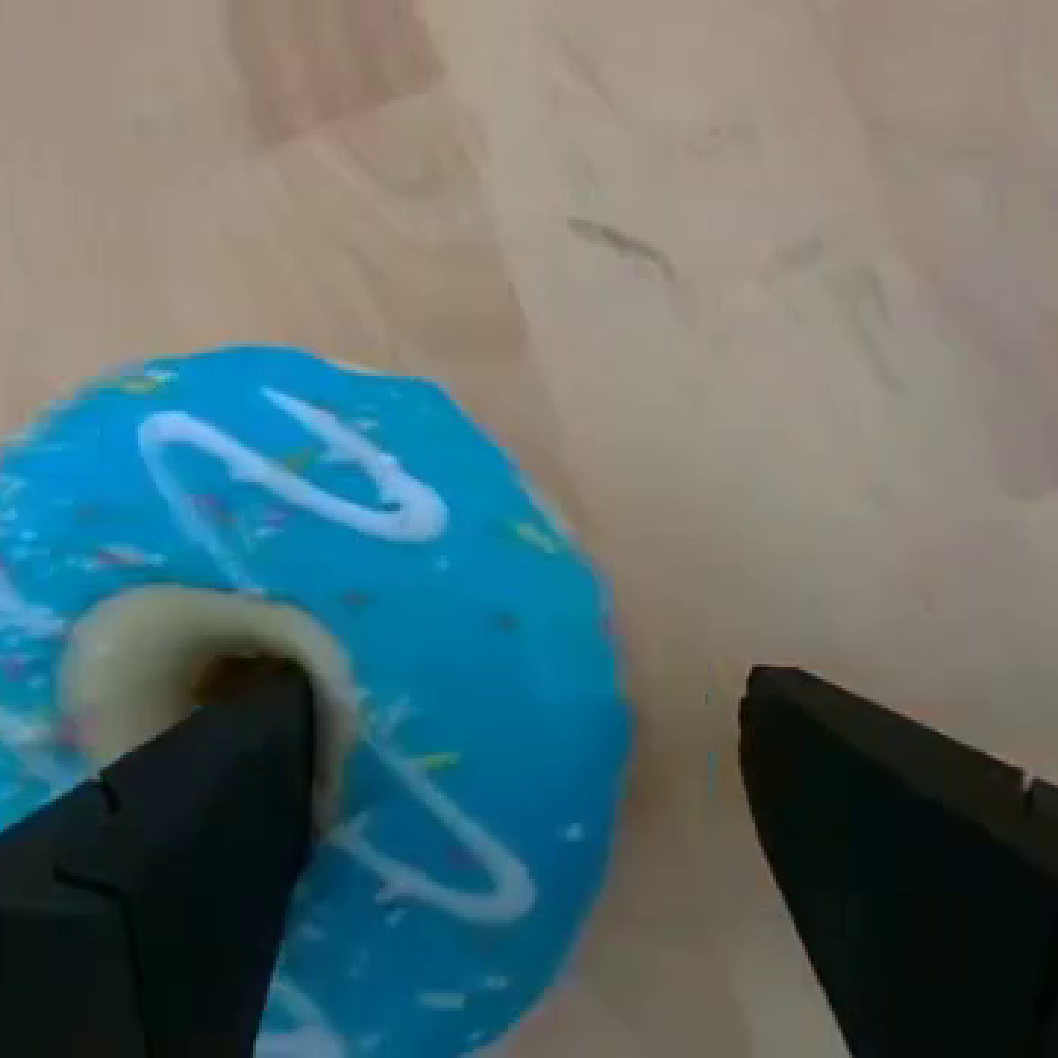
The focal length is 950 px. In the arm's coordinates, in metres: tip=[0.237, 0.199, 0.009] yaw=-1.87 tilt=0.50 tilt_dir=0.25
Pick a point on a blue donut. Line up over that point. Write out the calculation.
Blue donut: pixel (471, 662)
Where the gripper would land: (524, 693)
Gap right in the image ~ -0.003 m
Gap up in the image ~ 0.005 m
Image right, in the arm's axes = (cos(yaw), sin(yaw)) = (cos(-1.87), sin(-1.87)) = (-0.295, -0.956)
Image up, in the arm's axes = (-sin(yaw), cos(yaw)) = (0.956, -0.295)
Move = gap right * image right + gap up * image up = -0.003 * (-0.295, -0.956) + 0.005 * (0.956, -0.295) = (0.006, 0.001) m
Target = tip + move = (0.237, 0.199) + (0.006, 0.001) = (0.243, 0.200) m
Distance to move = sqrt(0.006**2 + 0.001**2) = 0.006 m
Lined up before the move (within 0.02 m)? 0.006 < 0.02, so yes
